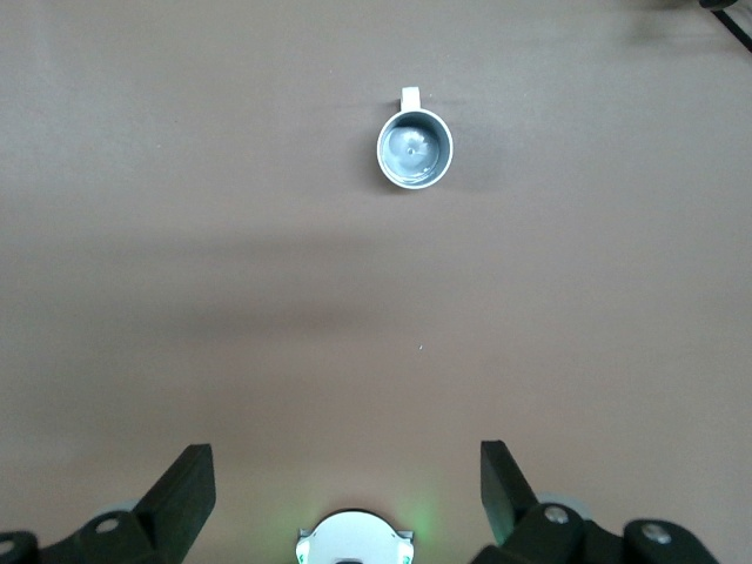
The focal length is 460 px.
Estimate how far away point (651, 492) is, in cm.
69.0
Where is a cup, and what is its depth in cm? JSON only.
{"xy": [416, 146], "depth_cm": 57.0}
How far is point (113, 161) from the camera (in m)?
0.59
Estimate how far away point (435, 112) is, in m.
0.57
